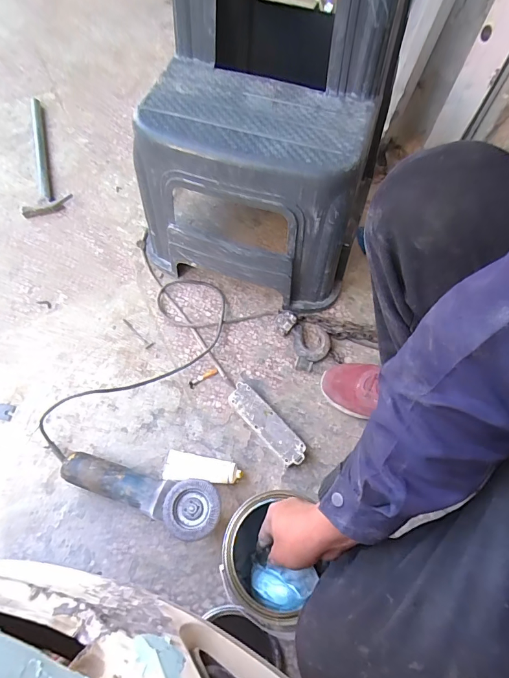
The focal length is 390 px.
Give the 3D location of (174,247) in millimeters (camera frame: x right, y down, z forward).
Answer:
(-169, -193, 814)

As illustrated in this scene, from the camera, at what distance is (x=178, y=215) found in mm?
996

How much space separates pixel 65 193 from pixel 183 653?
3.523 ft

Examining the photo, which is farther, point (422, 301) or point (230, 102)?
point (230, 102)

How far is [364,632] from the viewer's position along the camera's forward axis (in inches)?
15.02

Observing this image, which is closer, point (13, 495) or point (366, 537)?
point (366, 537)

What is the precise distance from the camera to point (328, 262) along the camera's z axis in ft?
2.478

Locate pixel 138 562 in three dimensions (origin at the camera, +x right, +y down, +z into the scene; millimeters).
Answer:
(-195, 375, 648)

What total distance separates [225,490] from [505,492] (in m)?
0.462

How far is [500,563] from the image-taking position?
347 millimetres

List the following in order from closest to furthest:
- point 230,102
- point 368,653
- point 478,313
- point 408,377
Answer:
1. point 478,313
2. point 408,377
3. point 368,653
4. point 230,102

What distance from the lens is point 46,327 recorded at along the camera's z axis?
0.854 meters

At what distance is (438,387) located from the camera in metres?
0.319

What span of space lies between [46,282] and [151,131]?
45.8 centimetres

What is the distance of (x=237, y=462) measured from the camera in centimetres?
72.5

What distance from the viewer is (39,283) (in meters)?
0.902

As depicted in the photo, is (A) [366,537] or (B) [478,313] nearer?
(B) [478,313]

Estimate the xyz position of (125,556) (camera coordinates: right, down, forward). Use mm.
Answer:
(-217, 367, 651)

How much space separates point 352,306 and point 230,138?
17.50 inches

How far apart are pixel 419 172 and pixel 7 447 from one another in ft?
2.646

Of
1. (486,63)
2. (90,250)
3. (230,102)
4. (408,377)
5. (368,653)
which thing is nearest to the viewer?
(408,377)

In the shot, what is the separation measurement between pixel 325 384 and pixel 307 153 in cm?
41.7

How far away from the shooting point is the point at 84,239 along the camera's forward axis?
37.81 inches
